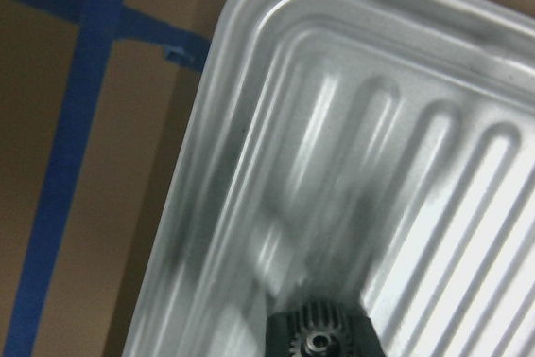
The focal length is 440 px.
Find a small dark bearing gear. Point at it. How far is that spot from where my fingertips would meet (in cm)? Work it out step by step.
Where the fingertips would meet: pixel (319, 347), depth ≈ 16.0 cm
Small dark bearing gear: pixel (320, 344), depth ≈ 14.6 cm
Forward = object depth - fingertip depth = 14.6 - 16.0 = -1.4 cm
Right of the fingertips ≈ -0.1 cm
Down from the fingertips ≈ -0.6 cm
Straight-line distance = sqrt(forward^2 + right^2 + down^2) = sqrt((-1.4)^2 + (-0.1)^2 + (-0.6)^2) = 1.5 cm
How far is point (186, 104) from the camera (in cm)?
13.1
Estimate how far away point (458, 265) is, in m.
0.146
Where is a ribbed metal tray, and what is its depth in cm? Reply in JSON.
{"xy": [384, 150], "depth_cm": 13.4}
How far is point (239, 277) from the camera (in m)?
0.146
